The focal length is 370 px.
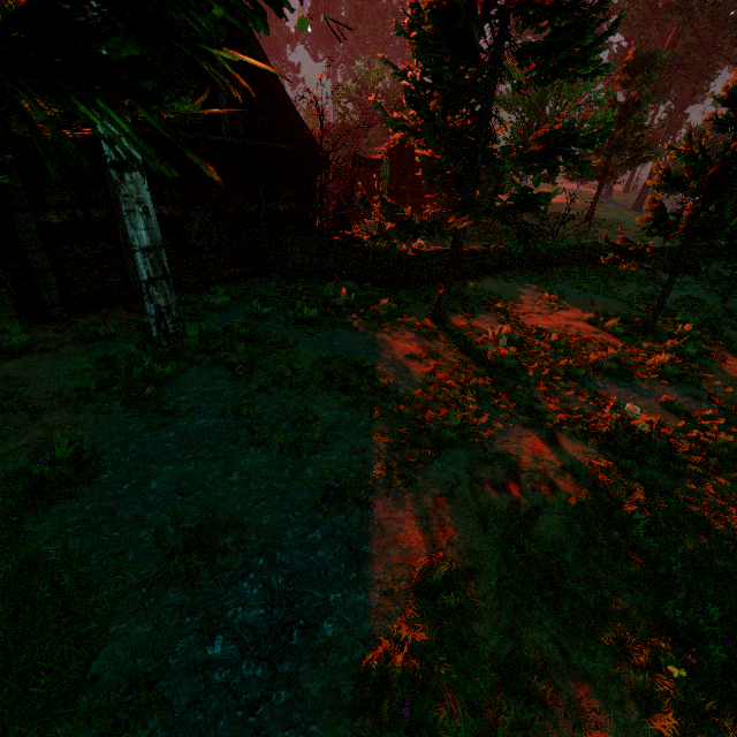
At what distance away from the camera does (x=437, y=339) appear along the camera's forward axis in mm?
8867

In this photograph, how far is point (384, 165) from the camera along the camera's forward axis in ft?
61.6

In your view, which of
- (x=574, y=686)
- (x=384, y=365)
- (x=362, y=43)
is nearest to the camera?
(x=574, y=686)

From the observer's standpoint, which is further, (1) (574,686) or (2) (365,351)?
(2) (365,351)

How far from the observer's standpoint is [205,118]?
9367mm

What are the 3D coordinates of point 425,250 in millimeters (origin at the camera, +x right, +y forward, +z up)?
(1842, 11906, 3814)

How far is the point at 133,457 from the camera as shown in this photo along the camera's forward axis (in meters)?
4.67

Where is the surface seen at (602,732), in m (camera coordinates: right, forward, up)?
(2.02, 3.17, -3.14)

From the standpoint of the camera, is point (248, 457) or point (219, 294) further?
point (219, 294)

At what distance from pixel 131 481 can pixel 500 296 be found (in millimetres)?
11255

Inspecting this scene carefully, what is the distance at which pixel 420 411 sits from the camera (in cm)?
628

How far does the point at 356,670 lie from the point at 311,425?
297 cm

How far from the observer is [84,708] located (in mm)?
2604

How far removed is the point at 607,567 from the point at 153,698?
475 cm

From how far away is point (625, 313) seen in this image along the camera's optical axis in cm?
1136

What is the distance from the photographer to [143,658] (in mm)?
2895

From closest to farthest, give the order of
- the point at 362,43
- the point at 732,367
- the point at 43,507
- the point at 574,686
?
the point at 574,686 < the point at 43,507 < the point at 732,367 < the point at 362,43

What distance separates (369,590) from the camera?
366 cm

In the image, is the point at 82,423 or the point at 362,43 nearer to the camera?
the point at 82,423

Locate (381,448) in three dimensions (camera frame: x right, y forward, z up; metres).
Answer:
(0.19, 5.38, -1.17)

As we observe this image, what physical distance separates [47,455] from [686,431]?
9.88 metres

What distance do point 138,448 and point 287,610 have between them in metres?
2.92

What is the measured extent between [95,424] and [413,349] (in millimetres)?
5833
